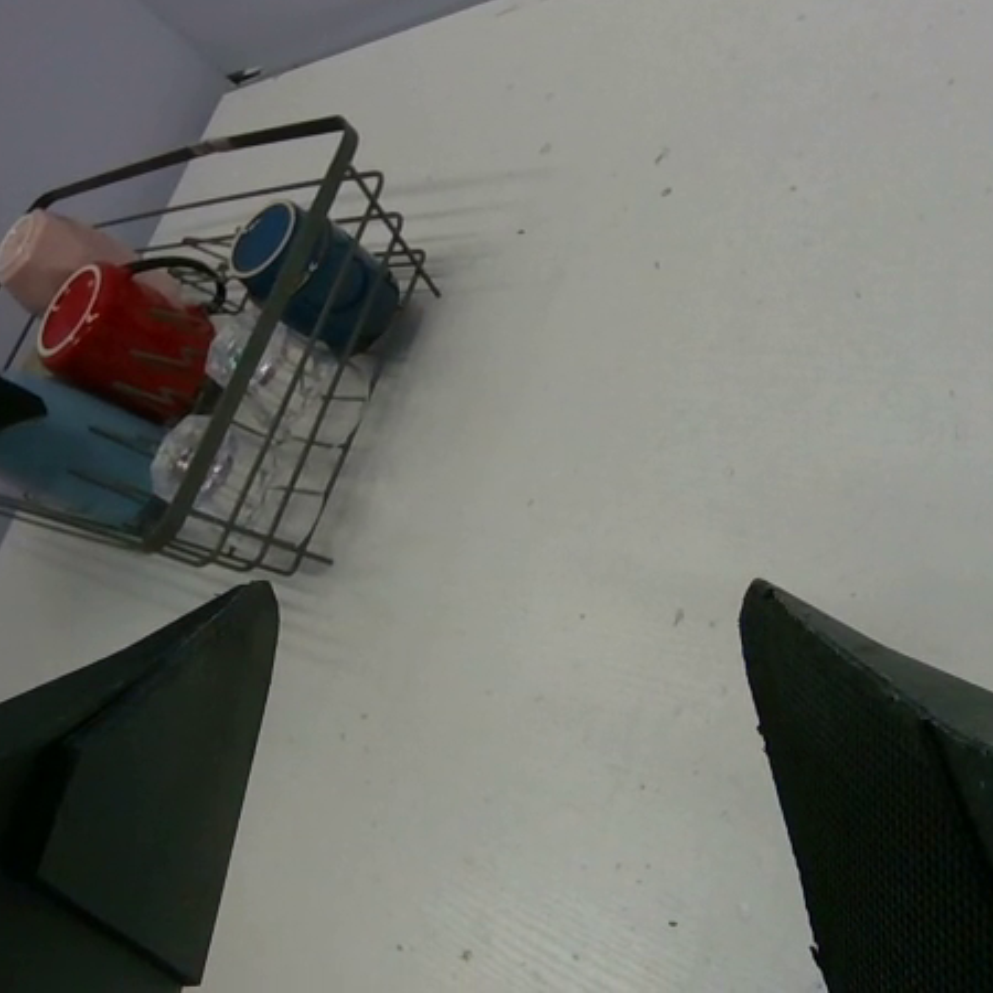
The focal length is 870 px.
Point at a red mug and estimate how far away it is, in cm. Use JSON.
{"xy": [120, 340], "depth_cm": 55.6}
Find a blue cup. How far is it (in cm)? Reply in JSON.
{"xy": [80, 457], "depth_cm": 53.1}
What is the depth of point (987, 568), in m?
0.29
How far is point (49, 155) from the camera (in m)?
0.78
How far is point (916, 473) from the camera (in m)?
0.32
